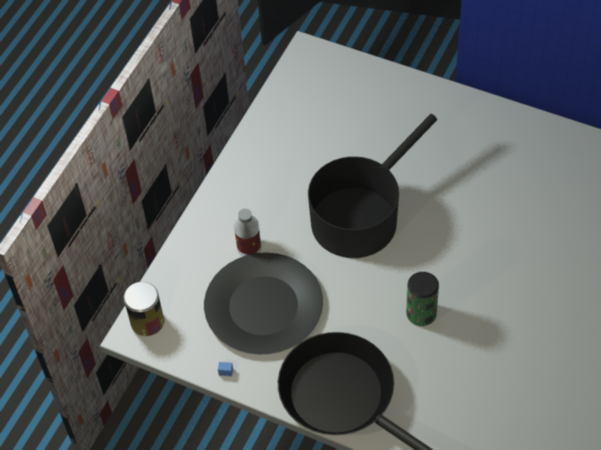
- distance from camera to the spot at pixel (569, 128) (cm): 326
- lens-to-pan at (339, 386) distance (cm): 289
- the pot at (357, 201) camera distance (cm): 316
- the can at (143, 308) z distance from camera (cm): 290
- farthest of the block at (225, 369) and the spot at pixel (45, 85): spot at pixel (45, 85)
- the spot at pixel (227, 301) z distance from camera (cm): 302
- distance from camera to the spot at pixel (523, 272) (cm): 304
